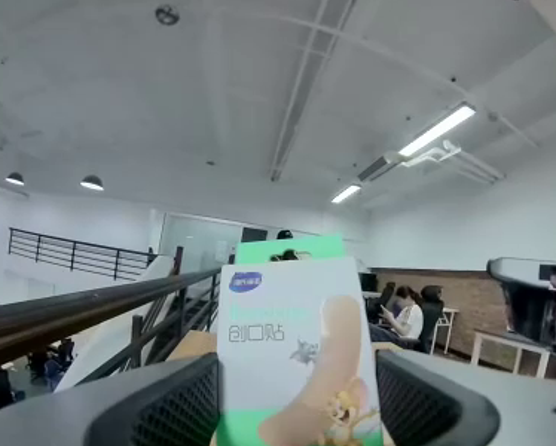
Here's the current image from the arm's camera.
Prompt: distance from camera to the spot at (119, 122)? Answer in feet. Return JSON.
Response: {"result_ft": 12.3}

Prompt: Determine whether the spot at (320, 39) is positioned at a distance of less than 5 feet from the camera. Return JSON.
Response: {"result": false}

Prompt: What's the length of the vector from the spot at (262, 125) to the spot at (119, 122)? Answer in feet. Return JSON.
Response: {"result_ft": 9.2}

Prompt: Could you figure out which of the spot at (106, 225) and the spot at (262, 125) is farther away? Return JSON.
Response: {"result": "spot at (106, 225)"}

